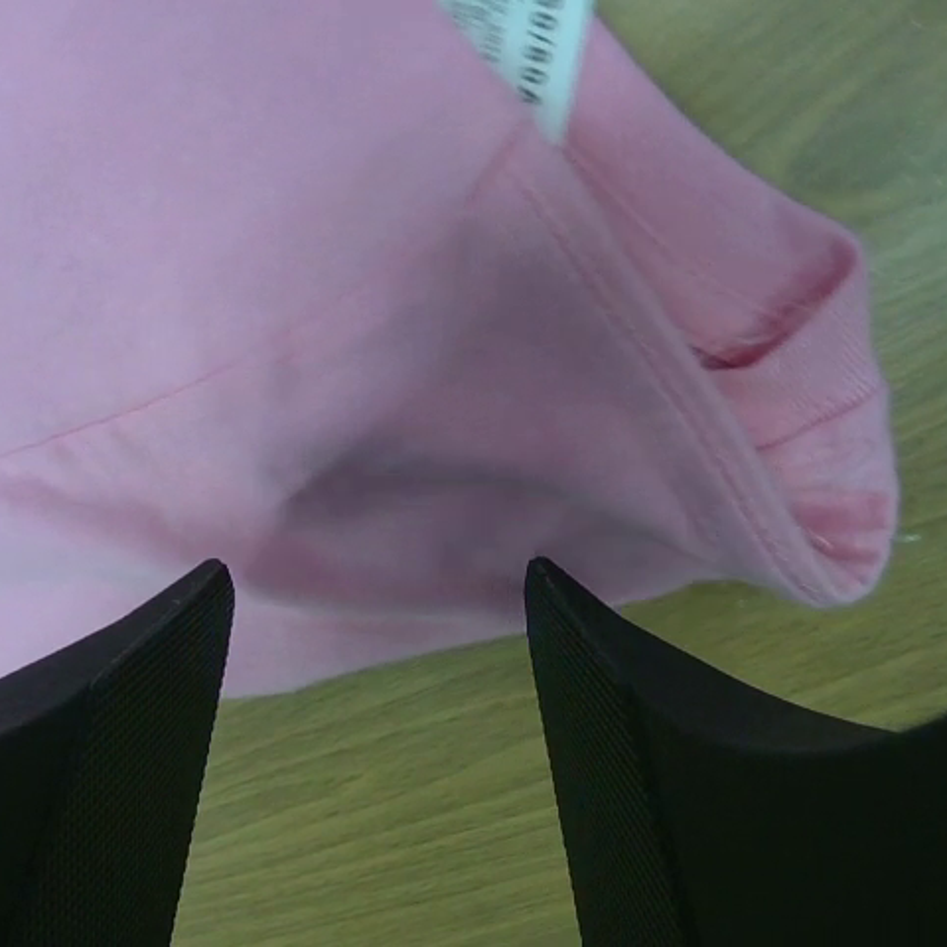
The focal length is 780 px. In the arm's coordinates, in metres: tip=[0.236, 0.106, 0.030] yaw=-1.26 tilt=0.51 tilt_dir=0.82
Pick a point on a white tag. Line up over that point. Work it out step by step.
White tag: at (529, 40)
Going straight down, the gripper lands at: (394, 543)
Gap right in the image ≈ 0.023 m
Gap up in the image ≈ 0.091 m
Image right, in the arm's axes = (cos(yaw), sin(yaw)) = (cos(-1.26), sin(-1.26)) = (0.306, -0.952)
Image up, in the arm's axes = (-sin(yaw), cos(yaw)) = (0.952, 0.306)
Move = gap right * image right + gap up * image up = 0.023 * (0.306, -0.952) + 0.091 * (0.952, 0.306) = (0.094, 0.006) m
Target = tip + move = (0.236, 0.106) + (0.094, 0.006) = (0.330, 0.112) m
Distance to move = sqrt(0.094^2 + 0.006^2) = 0.094 m
Lined up already (within 0.02 m)? 0.094 >= 0.02, so no
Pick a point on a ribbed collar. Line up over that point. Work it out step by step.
Ribbed collar: at (823, 379)
Going straight down, the gripper lands at: (394, 543)
Gap right in the image ≈ 0.073 m
Gap up in the image ≈ 0.042 m
Image right, in the arm's axes = (cos(yaw), sin(yaw)) = (cos(-1.26), sin(-1.26)) = (0.306, -0.952)
Image up, in the arm's axes = (-sin(yaw), cos(yaw)) = (0.952, 0.306)
Move = gap right * image right + gap up * image up = 0.073 * (0.306, -0.952) + 0.042 * (0.952, 0.306) = (0.062, -0.057) m
Target = tip + move = (0.236, 0.106) + (0.062, -0.057) = (0.298, 0.049) m
Distance to move = sqrt(0.062^2 + (-0.057)^2) = 0.084 m
Lined up already (within 0.02 m)? 0.084 >= 0.02, so no
